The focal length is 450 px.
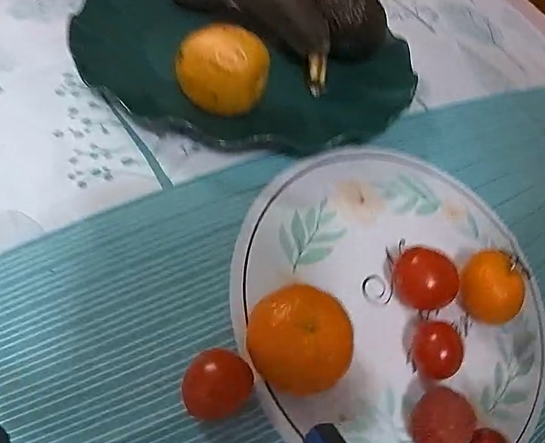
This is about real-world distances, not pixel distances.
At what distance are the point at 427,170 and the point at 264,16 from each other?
0.143m

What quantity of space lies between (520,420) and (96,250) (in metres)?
0.249

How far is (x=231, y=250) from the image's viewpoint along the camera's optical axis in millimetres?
221

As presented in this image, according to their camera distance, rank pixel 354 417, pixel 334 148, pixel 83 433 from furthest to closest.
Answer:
pixel 334 148 > pixel 354 417 > pixel 83 433

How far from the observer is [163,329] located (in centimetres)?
19.2

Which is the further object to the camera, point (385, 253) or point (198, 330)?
point (385, 253)

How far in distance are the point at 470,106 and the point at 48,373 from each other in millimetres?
360

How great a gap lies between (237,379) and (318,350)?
3.4 cm

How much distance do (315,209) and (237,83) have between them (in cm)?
7.9

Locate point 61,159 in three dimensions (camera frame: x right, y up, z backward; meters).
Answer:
(-0.116, 0.039, -0.232)

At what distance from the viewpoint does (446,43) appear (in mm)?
394

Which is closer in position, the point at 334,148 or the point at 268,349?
the point at 268,349

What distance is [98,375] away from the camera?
0.570 feet

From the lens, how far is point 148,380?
17.8 centimetres

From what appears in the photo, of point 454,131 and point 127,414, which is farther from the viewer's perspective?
point 454,131

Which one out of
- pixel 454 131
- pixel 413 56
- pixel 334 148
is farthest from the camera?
pixel 413 56

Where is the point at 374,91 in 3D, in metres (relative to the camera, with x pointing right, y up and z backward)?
(0.074, 0.091, -0.300)

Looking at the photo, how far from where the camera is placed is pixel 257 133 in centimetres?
24.3

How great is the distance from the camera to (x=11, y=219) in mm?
206

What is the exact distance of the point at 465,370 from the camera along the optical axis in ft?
0.704

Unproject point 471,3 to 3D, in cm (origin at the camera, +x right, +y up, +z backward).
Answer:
(27.0, 28.4, -48.4)

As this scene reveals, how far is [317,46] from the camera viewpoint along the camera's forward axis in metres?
0.276

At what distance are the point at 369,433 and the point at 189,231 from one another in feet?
0.429
